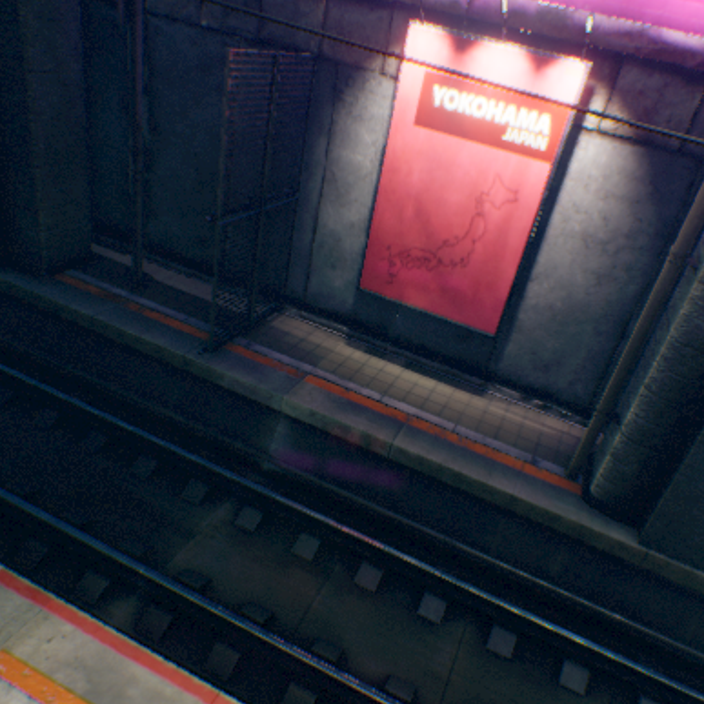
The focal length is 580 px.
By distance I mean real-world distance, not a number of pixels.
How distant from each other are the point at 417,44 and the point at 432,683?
887 cm

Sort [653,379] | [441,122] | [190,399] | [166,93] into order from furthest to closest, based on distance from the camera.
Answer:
[166,93] > [190,399] > [441,122] > [653,379]

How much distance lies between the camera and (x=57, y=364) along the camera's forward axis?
11235 millimetres

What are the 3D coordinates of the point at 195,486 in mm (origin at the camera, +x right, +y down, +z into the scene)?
(-2408, 2104, 9227)

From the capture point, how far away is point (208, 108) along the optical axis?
11.4 metres

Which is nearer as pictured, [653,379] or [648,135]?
[653,379]

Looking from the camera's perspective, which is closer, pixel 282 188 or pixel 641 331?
pixel 641 331

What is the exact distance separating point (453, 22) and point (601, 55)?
2.28 m

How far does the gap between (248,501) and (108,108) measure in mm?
8711

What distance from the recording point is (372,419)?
31.7 feet

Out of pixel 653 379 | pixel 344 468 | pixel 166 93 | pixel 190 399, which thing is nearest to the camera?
pixel 653 379

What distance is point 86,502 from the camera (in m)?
8.78

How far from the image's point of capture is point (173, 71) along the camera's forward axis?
37.5 feet

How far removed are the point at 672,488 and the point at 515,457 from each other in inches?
96.1

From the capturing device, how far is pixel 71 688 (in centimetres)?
539

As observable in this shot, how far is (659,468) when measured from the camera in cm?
794

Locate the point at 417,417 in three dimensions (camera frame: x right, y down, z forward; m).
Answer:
(1.15, 1.13, 9.92)

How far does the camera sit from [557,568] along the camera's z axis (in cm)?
862

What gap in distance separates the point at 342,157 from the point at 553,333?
4968 mm

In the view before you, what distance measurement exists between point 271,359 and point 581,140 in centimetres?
633

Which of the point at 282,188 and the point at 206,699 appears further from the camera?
the point at 282,188

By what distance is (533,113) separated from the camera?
839 cm

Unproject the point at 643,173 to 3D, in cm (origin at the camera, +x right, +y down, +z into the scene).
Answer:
(446, -272, 866)
